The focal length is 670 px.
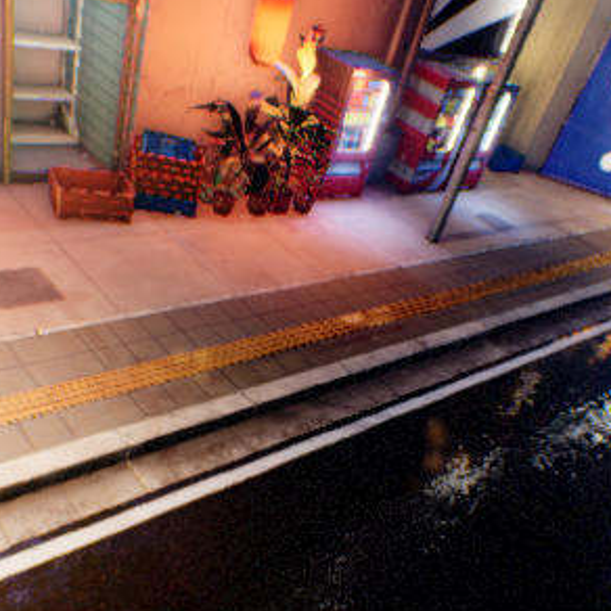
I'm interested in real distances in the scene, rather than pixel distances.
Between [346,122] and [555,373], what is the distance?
5019mm

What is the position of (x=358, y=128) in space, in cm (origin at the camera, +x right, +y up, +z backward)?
(87, 279, -1154)

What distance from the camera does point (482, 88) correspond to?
12617 mm

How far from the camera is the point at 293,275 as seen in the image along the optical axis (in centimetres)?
896

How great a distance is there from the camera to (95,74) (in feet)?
32.6

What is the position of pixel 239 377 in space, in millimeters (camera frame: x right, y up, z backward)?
(-670, -772, -6729)

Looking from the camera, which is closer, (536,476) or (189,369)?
(189,369)

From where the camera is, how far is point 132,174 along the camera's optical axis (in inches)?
353

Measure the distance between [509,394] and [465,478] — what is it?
1.99 metres

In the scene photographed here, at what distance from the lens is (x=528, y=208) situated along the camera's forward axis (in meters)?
14.5

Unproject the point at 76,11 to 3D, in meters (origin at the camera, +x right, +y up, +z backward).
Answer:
(-3.20, 3.99, -10.02)

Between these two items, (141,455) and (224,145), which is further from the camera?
(224,145)

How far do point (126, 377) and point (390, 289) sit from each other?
4.35 m

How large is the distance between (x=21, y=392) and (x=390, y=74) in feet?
24.9

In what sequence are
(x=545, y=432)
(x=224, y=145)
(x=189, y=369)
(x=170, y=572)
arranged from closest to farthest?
(x=170, y=572)
(x=189, y=369)
(x=545, y=432)
(x=224, y=145)

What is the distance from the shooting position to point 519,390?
8.52 meters

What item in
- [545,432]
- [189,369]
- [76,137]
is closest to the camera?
[189,369]

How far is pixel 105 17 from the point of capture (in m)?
9.50

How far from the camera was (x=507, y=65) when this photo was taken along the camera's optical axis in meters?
9.94

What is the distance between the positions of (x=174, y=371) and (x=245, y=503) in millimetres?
1589

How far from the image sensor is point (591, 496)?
703cm

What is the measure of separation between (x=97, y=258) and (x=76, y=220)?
90cm

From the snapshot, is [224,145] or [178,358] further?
[224,145]
